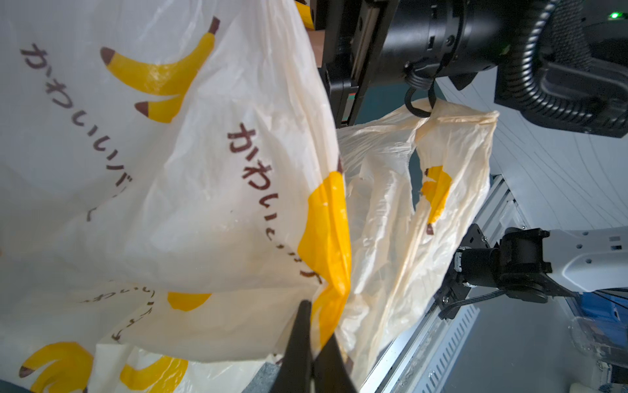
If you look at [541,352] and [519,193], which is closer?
[541,352]

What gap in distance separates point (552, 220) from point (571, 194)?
8.1 cm

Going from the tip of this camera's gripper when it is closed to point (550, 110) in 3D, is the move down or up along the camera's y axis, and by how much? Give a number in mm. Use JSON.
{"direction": "up", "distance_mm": 98}

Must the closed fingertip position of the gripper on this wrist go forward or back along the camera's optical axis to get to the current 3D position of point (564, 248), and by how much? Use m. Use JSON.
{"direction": "forward", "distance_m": 0.183}

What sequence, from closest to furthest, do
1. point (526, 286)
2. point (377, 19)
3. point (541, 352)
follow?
point (377, 19) → point (526, 286) → point (541, 352)

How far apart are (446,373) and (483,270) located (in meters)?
0.17

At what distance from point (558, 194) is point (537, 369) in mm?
365

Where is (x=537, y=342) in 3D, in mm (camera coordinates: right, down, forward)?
(499, 309, 484)

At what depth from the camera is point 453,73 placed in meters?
0.15

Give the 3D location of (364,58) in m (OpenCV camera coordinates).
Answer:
(0.029, -0.069, 0.122)

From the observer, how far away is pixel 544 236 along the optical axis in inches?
11.99

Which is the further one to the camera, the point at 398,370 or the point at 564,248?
the point at 398,370

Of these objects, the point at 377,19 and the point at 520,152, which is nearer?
the point at 377,19

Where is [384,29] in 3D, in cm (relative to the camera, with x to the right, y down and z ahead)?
(3.7, -7.7, 11.1)

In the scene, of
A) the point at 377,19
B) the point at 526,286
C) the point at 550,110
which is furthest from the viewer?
the point at 526,286

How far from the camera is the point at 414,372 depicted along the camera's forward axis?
335mm

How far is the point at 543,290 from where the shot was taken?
301mm

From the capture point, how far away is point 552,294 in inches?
11.99

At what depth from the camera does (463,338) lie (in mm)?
394

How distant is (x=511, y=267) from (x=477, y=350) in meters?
0.18

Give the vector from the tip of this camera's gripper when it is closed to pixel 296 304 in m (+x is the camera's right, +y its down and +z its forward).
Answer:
(-0.006, -0.007, -0.001)

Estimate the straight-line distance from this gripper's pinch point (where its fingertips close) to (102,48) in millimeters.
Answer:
156

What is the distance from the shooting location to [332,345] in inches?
2.79

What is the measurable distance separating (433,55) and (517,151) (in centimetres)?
58.8

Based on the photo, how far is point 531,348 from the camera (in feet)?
1.53

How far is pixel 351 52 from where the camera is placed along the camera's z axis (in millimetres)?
127

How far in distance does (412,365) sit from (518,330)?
31.0 cm
